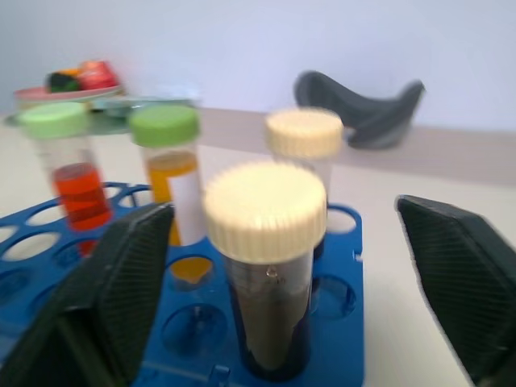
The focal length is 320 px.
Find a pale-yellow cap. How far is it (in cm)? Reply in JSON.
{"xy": [264, 205], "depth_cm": 8.7}
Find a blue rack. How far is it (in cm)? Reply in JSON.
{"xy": [192, 347], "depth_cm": 13.2}
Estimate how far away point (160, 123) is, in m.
0.156
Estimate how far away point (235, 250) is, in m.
0.088
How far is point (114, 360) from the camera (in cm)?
6.1
